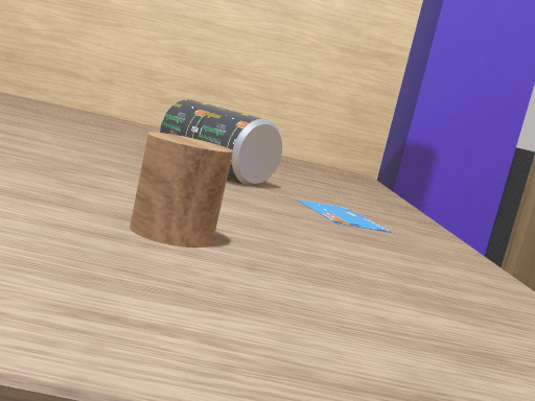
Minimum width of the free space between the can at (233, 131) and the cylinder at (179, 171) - 0.208 m
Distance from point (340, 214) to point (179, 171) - 0.259 m
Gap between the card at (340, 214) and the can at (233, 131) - 0.044 m
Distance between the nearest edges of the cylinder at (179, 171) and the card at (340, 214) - 0.168 m
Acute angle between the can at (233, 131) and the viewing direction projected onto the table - 48 deg
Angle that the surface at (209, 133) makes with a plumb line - 14 deg
